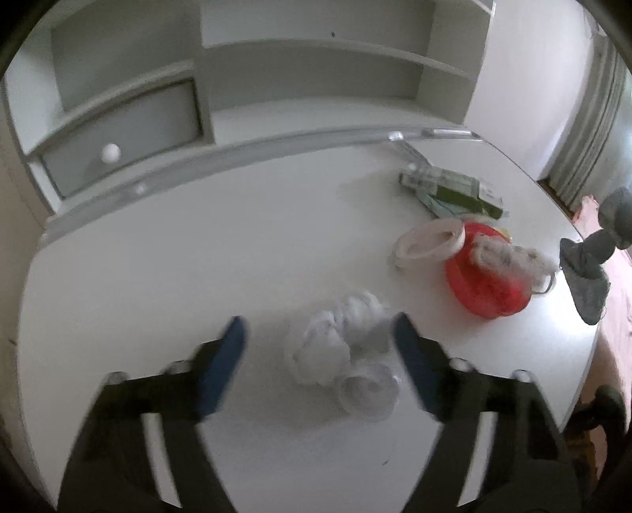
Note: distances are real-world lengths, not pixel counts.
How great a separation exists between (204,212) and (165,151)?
14.7 centimetres

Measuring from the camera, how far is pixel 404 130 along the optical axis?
322mm

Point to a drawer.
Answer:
(119, 134)

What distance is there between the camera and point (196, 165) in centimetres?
22.5

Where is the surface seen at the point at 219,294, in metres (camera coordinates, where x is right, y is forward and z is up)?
(-0.061, 0.143, -0.024)

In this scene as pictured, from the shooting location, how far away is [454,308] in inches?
5.84

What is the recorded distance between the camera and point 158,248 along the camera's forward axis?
0.16 meters

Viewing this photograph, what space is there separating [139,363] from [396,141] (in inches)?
12.93

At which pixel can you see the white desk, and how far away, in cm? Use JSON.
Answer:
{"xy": [198, 257], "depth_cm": 15.8}

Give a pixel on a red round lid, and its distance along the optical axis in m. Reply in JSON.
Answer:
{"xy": [486, 284], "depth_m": 0.144}

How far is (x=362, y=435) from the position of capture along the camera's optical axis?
0.10 meters

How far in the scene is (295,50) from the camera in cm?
30.0

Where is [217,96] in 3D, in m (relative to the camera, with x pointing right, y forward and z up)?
(-0.163, 0.312, 0.263)

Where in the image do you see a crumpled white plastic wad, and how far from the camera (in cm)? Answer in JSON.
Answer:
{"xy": [340, 347], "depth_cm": 9.6}

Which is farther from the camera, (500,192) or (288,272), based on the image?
(500,192)

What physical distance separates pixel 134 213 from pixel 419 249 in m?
0.25

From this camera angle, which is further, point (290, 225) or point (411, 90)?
point (411, 90)

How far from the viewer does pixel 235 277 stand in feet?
0.50

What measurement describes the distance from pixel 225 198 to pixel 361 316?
0.504 feet

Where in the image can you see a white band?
(431, 241)

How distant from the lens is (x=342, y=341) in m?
0.10

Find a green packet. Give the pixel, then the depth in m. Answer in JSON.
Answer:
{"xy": [458, 193], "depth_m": 0.180}

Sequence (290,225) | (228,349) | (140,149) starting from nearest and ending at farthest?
(228,349)
(290,225)
(140,149)
